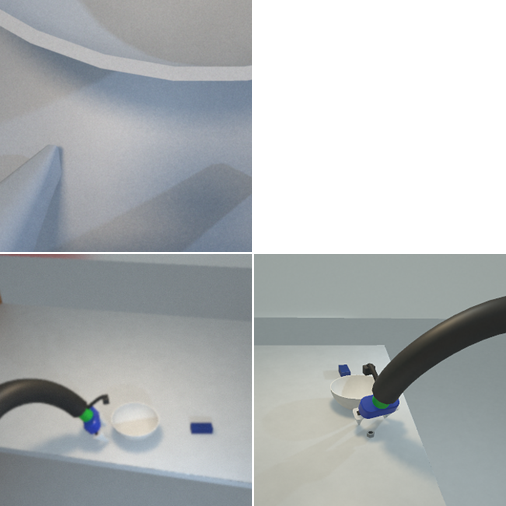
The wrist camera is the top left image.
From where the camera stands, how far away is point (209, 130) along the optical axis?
0.484ft

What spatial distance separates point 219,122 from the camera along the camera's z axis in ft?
0.484

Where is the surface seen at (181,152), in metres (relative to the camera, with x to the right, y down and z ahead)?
(0.021, 0.010, 0.148)

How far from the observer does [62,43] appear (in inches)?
3.28

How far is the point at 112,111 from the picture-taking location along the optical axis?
15.0 cm

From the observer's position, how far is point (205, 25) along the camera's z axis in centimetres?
13.2

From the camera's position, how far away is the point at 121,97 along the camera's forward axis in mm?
150

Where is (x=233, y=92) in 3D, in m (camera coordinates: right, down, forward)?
(0.041, -0.013, 0.148)

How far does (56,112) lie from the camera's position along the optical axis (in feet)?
0.493

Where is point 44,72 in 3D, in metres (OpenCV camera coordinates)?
(-0.031, -0.020, 0.151)

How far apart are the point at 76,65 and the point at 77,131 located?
0.025 m

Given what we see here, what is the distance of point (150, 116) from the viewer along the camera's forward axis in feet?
0.488

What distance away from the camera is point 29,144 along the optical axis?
0.492 ft
